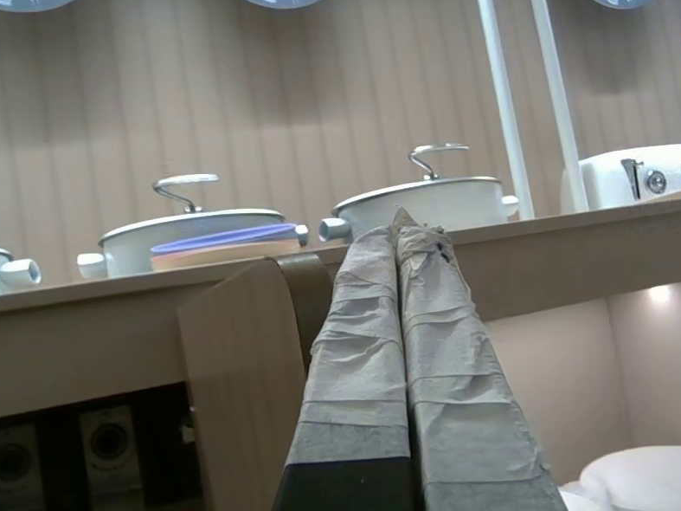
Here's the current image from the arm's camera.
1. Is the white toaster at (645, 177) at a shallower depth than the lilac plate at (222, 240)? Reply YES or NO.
NO
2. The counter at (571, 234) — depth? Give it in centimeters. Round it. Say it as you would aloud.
sixty-nine centimetres
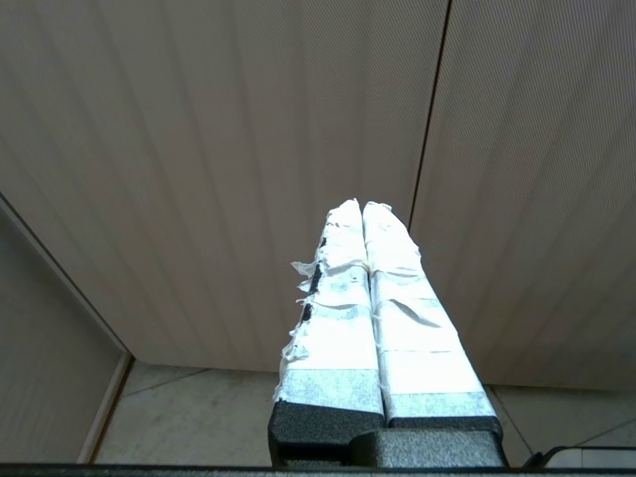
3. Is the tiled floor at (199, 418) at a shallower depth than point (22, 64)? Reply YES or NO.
NO
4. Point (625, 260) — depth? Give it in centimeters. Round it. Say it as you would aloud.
forty-five centimetres
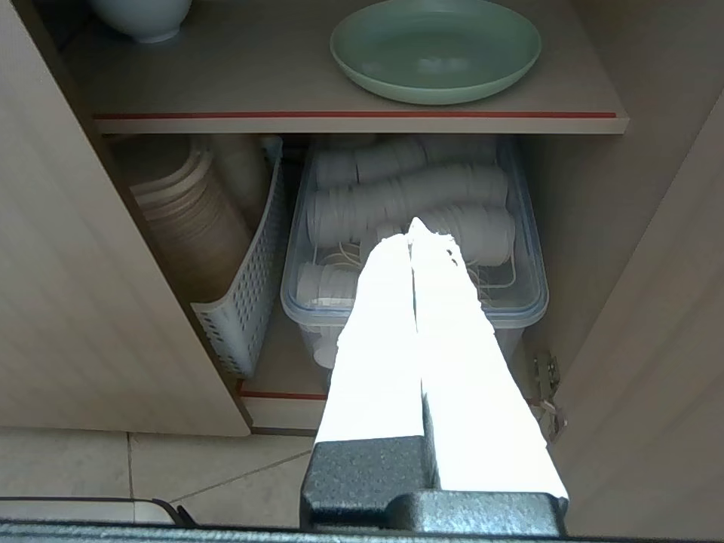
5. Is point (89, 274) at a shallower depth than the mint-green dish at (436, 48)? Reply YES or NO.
YES
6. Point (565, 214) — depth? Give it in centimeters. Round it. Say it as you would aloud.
fifty-seven centimetres
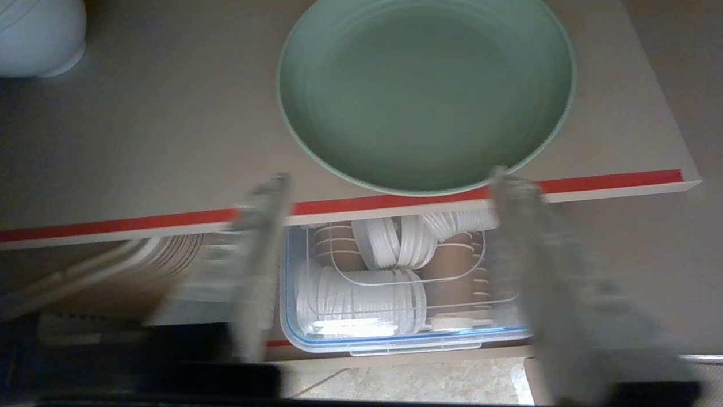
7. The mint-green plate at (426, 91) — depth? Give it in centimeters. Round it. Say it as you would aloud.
twenty-nine centimetres
